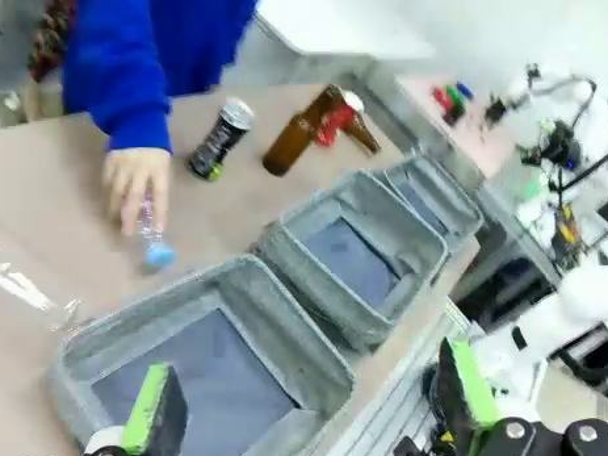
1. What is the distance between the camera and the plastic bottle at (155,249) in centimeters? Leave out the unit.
56.0
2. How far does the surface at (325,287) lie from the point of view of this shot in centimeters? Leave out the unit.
61.8
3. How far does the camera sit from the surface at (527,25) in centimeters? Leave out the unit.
296.8
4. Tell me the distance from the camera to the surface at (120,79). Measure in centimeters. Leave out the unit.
57.3
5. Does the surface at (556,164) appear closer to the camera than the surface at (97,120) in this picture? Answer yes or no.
no
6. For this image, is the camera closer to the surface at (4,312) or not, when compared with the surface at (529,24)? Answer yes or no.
yes
